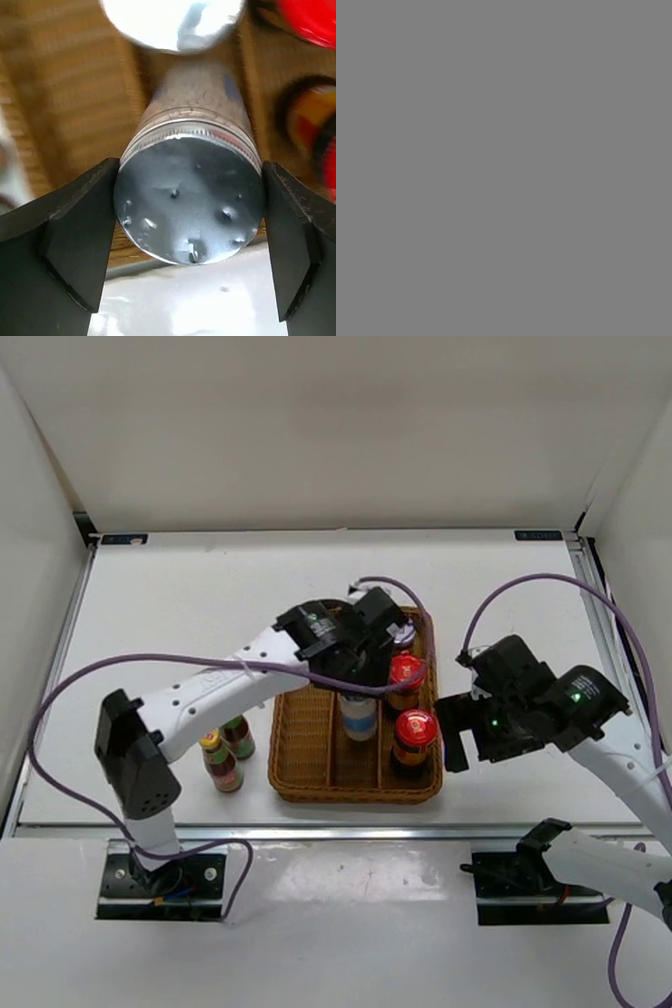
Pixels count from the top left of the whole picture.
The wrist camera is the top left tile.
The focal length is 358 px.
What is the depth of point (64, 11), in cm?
29.0
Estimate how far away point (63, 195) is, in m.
0.10
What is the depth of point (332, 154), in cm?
20.1
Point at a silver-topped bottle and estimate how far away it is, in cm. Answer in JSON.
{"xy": [190, 208], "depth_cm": 13.0}
